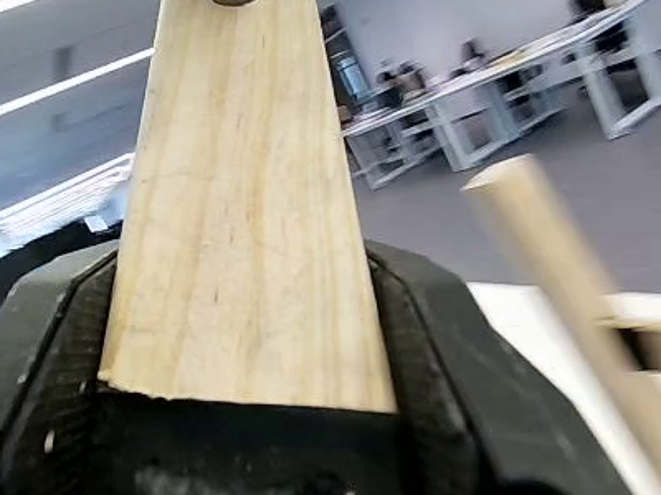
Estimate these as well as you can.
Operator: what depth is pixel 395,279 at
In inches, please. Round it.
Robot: 3 in
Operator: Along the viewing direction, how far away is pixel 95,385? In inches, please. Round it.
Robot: 3 in
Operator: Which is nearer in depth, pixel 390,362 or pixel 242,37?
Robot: Pixel 390,362
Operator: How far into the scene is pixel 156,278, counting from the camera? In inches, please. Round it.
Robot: 3 in
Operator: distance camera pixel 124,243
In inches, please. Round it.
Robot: 3 in
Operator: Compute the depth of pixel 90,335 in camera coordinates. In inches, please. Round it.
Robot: 3 in
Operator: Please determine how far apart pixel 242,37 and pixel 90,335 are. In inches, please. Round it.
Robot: 3 in
